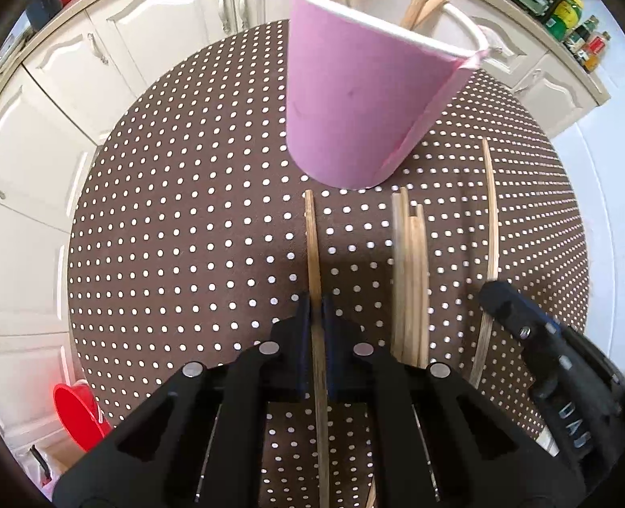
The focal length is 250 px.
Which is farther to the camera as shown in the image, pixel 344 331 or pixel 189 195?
pixel 189 195

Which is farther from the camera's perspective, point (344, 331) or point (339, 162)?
point (339, 162)

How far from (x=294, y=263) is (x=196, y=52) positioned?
21.3 centimetres

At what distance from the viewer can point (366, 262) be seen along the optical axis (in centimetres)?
13.2

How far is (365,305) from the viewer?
128 mm

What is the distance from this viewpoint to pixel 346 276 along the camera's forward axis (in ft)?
0.42

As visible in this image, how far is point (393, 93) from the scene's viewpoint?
63mm

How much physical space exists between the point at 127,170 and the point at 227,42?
146 millimetres

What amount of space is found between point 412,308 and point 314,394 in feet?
0.23

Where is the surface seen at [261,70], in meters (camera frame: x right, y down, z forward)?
(-0.040, -0.140, 0.149)

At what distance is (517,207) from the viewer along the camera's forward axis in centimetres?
15.1

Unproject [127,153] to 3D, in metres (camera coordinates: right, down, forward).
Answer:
(-0.133, -0.069, 0.130)

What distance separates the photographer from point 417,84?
57 mm

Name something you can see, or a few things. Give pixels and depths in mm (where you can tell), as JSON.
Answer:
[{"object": "round brown dotted table", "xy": [174, 232], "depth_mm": 126}, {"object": "red bowl", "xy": [80, 412]}, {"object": "pink cup", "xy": [354, 100], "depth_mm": 71}]

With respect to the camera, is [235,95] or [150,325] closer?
[150,325]

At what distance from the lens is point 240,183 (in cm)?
13.3

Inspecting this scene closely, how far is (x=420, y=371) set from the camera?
0.226 feet

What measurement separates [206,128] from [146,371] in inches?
6.20
